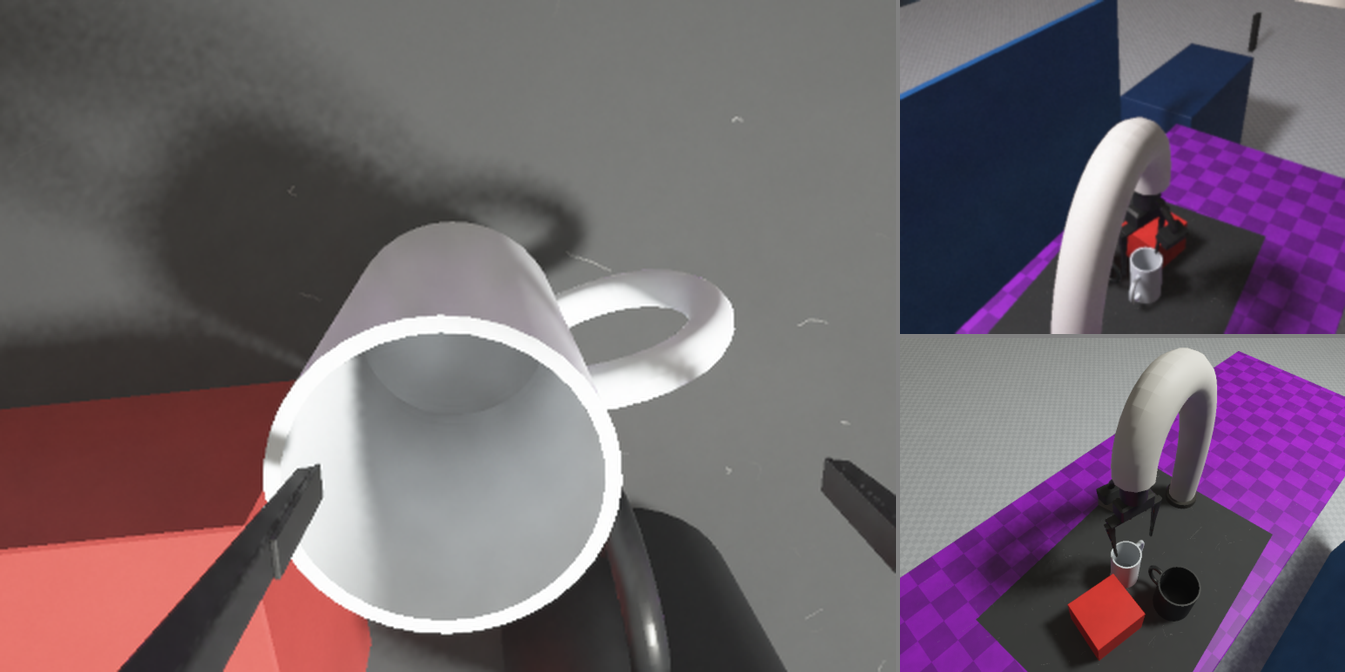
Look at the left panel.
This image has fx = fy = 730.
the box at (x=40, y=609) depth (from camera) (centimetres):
16.3
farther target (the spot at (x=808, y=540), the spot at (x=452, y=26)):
spot at (x=808, y=540)
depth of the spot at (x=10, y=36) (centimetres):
21.4
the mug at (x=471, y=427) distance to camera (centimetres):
22.9
